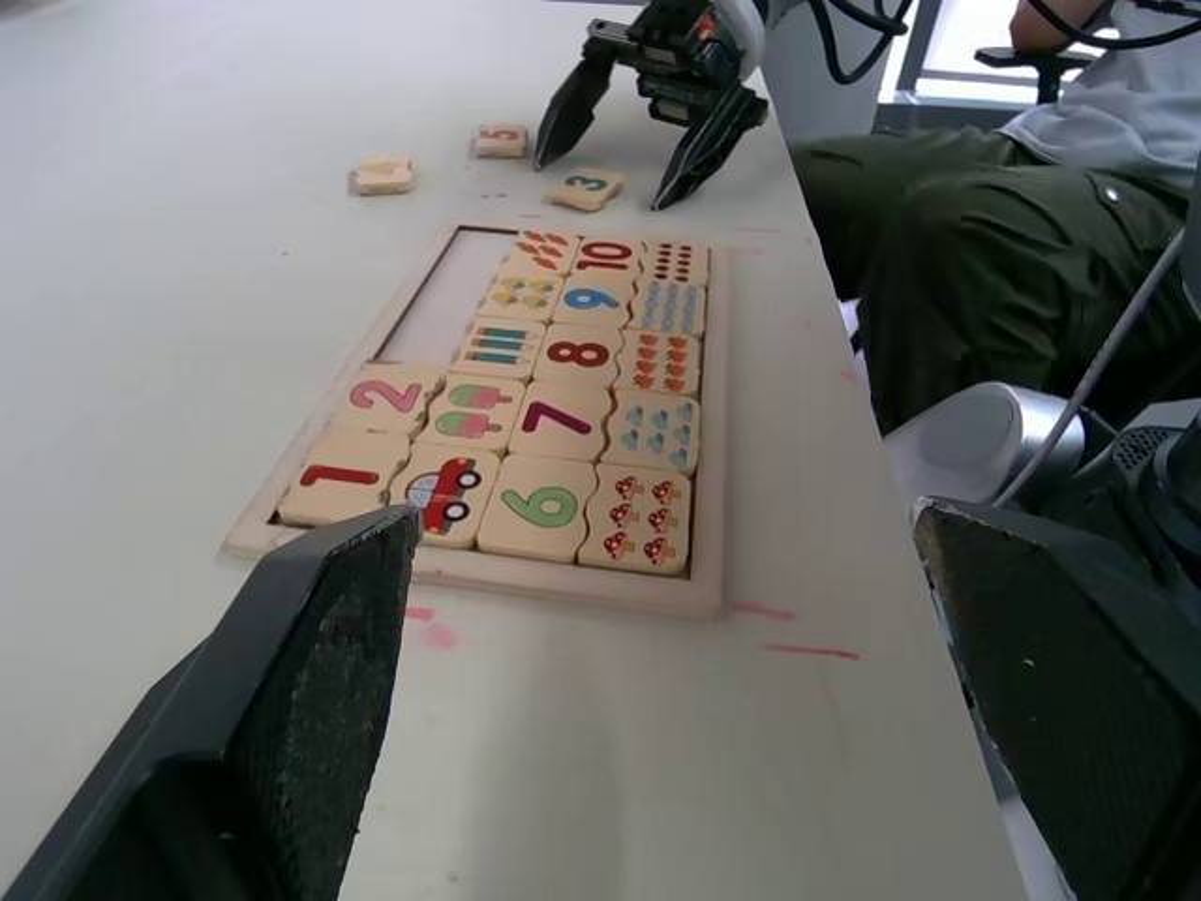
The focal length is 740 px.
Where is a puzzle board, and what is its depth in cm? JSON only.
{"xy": [535, 398], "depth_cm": 24.1}
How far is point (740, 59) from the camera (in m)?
0.365
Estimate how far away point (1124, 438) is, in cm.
35.2
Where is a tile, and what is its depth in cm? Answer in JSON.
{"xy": [539, 498], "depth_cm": 20.8}
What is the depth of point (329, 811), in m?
0.070
